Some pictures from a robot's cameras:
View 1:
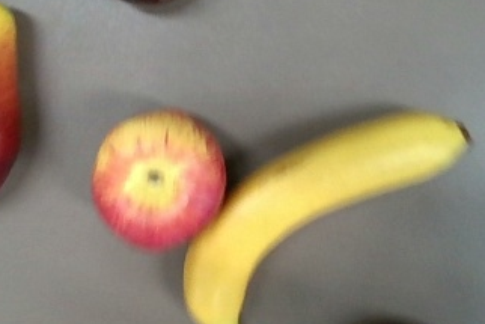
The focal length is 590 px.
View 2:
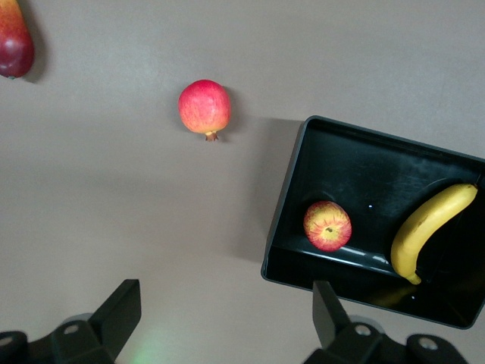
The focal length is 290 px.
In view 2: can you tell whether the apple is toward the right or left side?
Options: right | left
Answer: right
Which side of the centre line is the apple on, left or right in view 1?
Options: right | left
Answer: left
